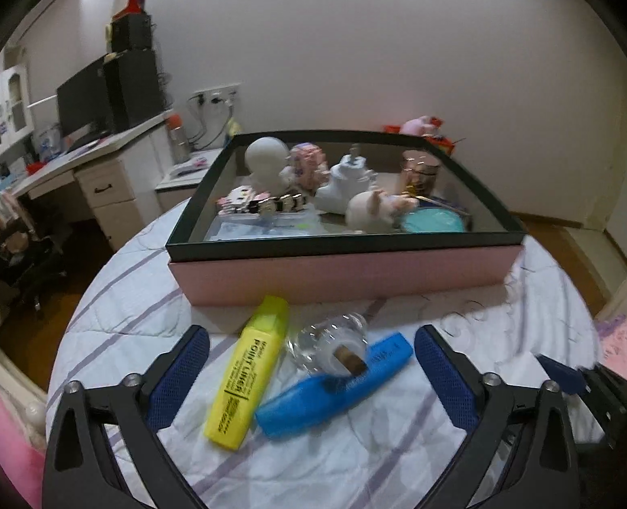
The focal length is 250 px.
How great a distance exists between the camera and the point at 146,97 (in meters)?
0.776

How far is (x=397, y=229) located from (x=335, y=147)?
18.6cm

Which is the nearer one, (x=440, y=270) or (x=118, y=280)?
(x=440, y=270)

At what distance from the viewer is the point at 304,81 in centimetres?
97.8

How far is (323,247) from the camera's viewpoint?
14.1 centimetres

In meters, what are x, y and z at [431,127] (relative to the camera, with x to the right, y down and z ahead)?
(0.614, -0.656, 1.061)

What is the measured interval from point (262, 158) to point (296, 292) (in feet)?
0.470

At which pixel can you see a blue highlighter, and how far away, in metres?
(336, 388), 0.119 metres

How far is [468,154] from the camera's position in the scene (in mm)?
1221

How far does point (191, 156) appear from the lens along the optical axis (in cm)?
110.3

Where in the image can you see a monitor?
(86,98)

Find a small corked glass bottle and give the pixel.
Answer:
[332, 344]

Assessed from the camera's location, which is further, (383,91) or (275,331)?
(383,91)

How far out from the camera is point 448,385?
0.237 feet

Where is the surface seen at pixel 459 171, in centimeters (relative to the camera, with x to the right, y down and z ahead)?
(17.1, -9.7, 24.4)

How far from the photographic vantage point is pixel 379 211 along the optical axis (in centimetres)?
17.9

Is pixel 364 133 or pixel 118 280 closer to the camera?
pixel 118 280

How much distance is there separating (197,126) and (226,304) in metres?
1.271

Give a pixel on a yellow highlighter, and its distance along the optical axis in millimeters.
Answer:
[248, 372], 125 millimeters

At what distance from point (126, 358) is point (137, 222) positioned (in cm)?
97.4

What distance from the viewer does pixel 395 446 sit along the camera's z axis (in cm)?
10.1
